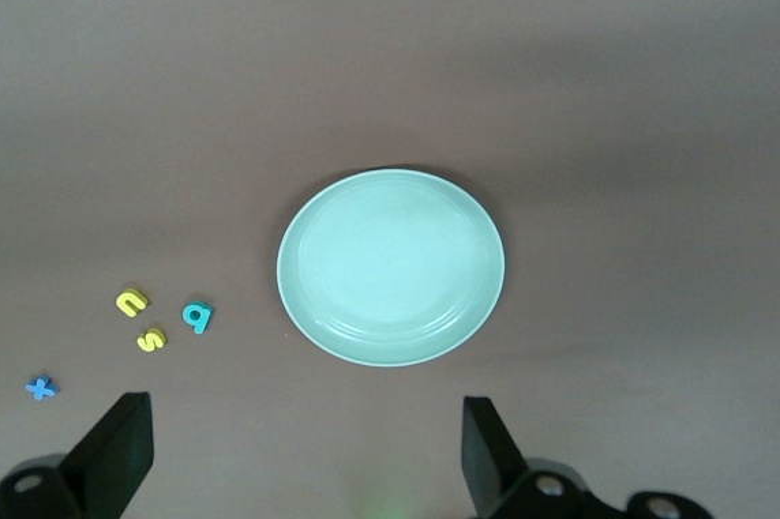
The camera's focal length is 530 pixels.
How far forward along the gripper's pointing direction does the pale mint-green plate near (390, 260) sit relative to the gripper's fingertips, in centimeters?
About 31.5 centimeters, forward only.

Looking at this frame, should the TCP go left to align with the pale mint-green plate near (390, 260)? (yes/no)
No.

